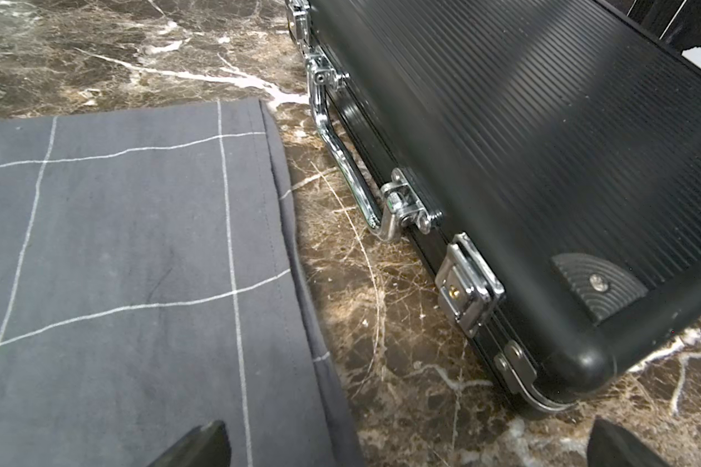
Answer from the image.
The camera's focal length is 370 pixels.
Looking at the frame, which way is the cloth @ (x=94, y=312) from the black rigid case @ (x=581, y=153), up or down? -> down
How should the gripper move sideways to get away from the cloth @ (x=94, y=312): to the left or to the right? -> right
Would you say the black rigid case @ (x=581, y=153) sits to the left of the claw? Write 1 for yes and 0 for no. -> 0
